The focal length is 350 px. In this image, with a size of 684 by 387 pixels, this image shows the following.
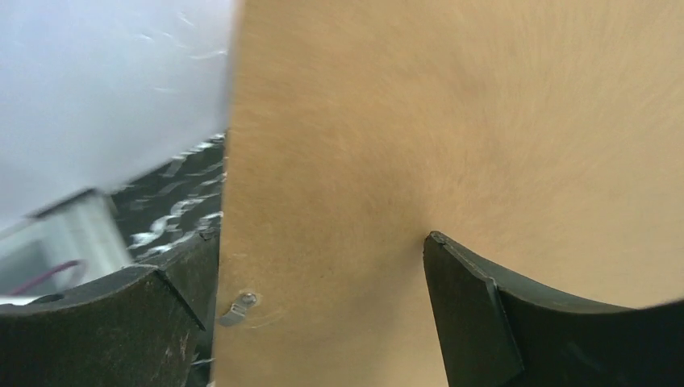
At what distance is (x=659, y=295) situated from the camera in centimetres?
20.4

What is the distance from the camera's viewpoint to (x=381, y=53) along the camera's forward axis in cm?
11.6

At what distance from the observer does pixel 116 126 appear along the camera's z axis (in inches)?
21.03

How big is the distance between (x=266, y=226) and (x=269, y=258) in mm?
14

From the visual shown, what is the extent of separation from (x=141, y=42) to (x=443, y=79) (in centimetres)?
50.0

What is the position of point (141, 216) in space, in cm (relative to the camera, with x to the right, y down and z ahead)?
(-32.3, 3.1, 55.8)

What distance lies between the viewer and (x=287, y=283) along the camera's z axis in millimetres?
142

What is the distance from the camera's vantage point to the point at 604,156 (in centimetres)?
15.0

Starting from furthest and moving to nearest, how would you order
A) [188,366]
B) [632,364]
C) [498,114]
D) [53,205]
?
[53,205]
[498,114]
[188,366]
[632,364]

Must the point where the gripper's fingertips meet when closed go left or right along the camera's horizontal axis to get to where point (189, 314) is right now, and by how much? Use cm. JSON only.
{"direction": "left", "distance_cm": 4.0}

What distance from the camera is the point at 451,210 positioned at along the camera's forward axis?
5.72 inches

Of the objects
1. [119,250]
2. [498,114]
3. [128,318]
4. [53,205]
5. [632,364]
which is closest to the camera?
[632,364]

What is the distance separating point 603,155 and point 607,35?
49 millimetres

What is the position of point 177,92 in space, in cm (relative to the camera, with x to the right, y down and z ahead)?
(-26.6, -16.8, 55.7)

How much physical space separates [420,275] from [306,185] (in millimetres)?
67

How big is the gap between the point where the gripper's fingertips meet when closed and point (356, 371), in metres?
0.072

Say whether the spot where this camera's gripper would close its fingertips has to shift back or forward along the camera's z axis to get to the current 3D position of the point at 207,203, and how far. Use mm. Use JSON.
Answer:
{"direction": "forward", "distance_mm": 421}

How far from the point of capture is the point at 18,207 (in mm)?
530

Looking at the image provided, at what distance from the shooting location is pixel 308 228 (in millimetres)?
135

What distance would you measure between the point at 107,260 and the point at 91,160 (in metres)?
0.163

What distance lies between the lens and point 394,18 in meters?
0.112

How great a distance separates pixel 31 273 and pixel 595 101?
688mm

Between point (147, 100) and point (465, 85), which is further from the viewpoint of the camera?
point (147, 100)

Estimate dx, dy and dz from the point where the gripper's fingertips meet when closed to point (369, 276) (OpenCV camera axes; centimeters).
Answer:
(1.9, 1.6, 0.0)

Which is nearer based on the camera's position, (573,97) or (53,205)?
(573,97)

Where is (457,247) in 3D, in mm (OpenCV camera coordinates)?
(39, 17, 119)

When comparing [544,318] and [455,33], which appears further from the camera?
[455,33]
